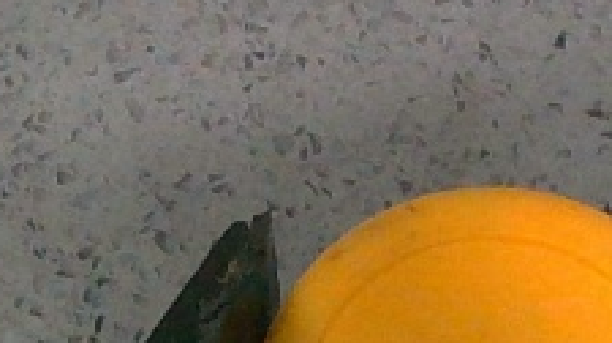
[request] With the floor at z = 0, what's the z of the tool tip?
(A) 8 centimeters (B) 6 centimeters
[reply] B
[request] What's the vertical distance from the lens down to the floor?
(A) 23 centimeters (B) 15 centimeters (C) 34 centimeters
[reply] B
